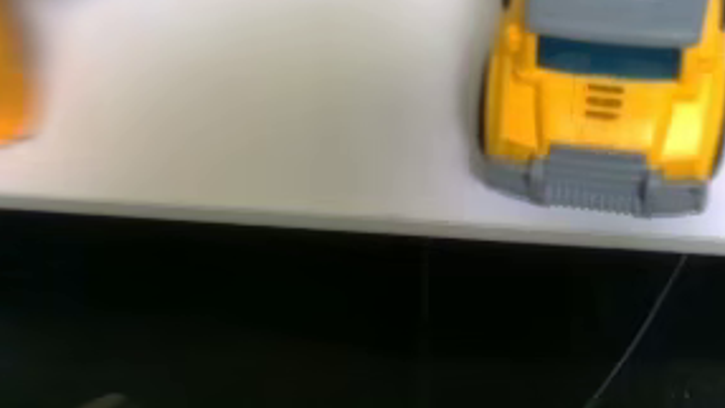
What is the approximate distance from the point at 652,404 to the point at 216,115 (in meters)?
0.18

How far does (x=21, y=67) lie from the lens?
0.835 feet

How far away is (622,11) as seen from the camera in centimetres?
16.2

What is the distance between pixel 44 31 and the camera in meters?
0.28

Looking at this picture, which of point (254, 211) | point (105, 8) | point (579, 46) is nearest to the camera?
point (579, 46)

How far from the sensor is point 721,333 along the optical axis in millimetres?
285

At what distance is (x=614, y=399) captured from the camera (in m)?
0.28

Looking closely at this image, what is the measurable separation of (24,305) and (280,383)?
0.355 ft

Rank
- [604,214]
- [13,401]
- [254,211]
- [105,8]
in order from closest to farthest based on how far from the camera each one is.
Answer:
[604,214], [254,211], [105,8], [13,401]

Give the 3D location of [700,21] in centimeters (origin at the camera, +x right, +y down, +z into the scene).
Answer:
(6.9, -3.7, 15.8)

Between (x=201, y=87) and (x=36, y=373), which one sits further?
(x=36, y=373)

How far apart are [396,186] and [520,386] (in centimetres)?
10.5

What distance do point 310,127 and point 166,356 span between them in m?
0.13

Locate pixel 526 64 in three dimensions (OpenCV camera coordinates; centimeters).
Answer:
(3.8, -3.2, 18.3)

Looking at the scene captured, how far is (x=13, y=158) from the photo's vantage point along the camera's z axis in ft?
0.85

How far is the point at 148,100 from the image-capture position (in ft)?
0.84

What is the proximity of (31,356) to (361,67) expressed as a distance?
17.9 centimetres

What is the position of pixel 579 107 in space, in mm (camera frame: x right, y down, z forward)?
(49, -22, 179)

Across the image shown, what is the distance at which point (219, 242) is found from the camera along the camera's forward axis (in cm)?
33.7

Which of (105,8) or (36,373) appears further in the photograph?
(36,373)

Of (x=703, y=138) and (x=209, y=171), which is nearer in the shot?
(x=703, y=138)

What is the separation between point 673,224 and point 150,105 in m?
0.15

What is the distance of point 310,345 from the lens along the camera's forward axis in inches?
12.32
